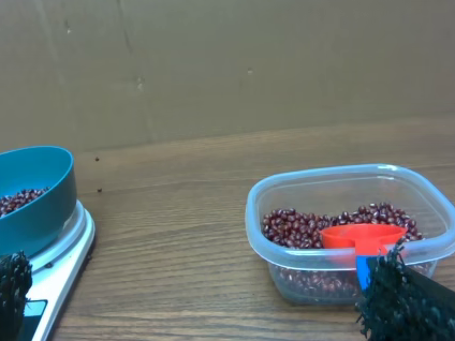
Relative to the jaws, the side-to-side position of the bowl at pixel [34, 167] is 21 centimeters left.
The left/right gap between the gripper fingers and the scale at pixel [58, 262] measures 15 centimeters left.
The left/right gap between the gripper fingers and the scoop at pixel [337, 237] measures 11 centimeters right.
Along the camera's viewing axis, the scoop at pixel [337, 237] is 28 centimeters out.
